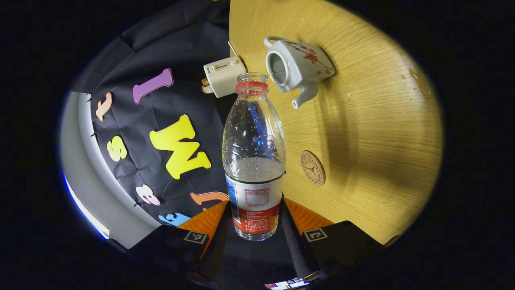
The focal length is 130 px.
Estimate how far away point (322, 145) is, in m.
0.24
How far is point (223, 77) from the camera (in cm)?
38.5
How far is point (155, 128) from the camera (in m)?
0.58
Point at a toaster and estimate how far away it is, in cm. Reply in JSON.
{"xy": [223, 74], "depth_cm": 38.2}
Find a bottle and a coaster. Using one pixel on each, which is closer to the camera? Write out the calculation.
Bottle: at (253, 160), depth ≈ 9.6 cm
Coaster: at (312, 167), depth ≈ 31.6 cm
Depths: 9.6 < 31.6
Closer: bottle
